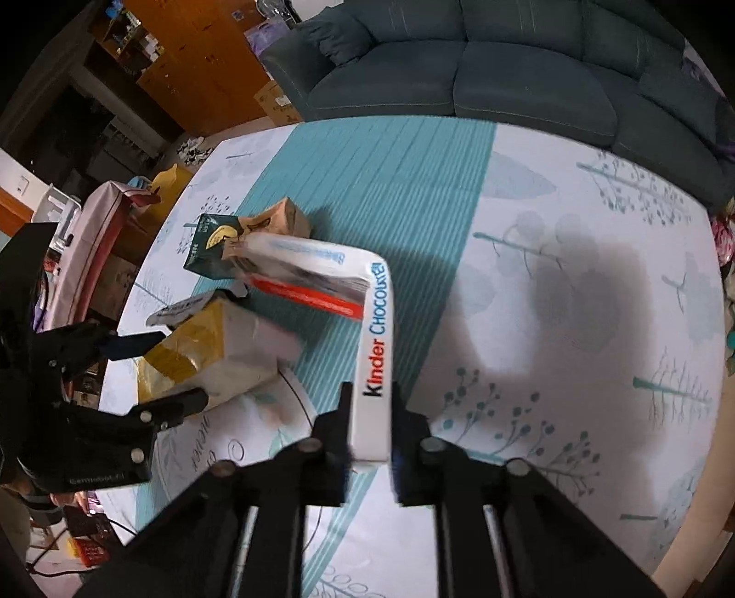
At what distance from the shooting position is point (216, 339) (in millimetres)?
138

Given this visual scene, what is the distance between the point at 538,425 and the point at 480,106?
98.1 centimetres

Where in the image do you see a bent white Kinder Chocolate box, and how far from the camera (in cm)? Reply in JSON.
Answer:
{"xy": [378, 349], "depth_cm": 10.3}

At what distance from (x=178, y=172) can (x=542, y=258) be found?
4.603 feet

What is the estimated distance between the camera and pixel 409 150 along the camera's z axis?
207 millimetres

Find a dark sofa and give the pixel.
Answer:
(505, 69)

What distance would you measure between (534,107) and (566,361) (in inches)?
36.28

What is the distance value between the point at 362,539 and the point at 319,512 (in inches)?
1.28

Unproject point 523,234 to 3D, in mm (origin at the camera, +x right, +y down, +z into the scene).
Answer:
(100, -53, 156)

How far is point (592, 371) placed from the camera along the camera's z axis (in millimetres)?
120

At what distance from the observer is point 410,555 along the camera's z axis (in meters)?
0.12

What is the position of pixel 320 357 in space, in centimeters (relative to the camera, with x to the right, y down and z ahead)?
(-3.0, 2.6, 17.5)

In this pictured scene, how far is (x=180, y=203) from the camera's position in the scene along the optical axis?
12.77 inches

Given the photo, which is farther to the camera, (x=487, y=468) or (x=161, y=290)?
(x=161, y=290)

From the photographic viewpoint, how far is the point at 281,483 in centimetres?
6.1

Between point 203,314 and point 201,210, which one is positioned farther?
point 201,210

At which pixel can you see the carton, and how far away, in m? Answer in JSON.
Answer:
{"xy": [215, 349], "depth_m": 0.136}

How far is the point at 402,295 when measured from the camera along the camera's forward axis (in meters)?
0.17

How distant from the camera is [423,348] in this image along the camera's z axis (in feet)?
0.51

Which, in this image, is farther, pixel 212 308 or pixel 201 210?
pixel 201 210
